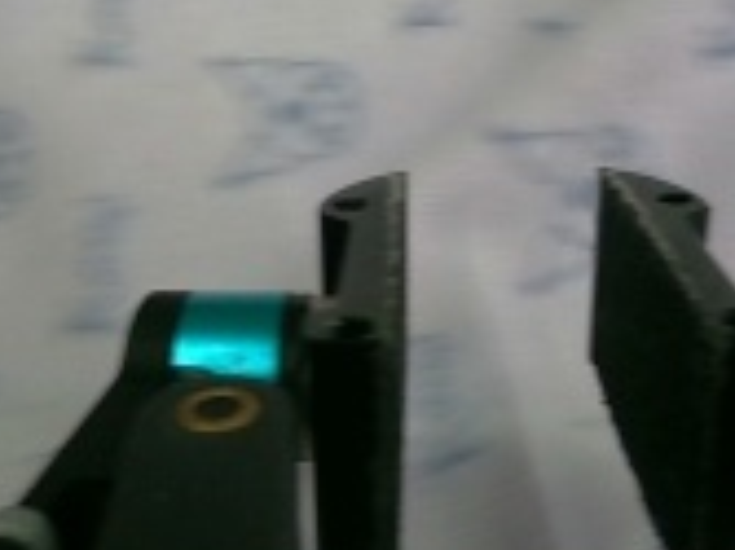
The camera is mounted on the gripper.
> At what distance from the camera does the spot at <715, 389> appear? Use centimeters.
I'd say 8 cm.
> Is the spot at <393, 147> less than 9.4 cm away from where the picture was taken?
No
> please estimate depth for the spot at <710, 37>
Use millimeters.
The camera is 175 mm from the spot at <710, 37>.
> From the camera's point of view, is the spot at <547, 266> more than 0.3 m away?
No
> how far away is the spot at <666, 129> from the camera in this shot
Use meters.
Depth: 0.17 m.
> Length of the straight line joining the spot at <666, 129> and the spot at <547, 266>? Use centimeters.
My estimate is 3 cm.
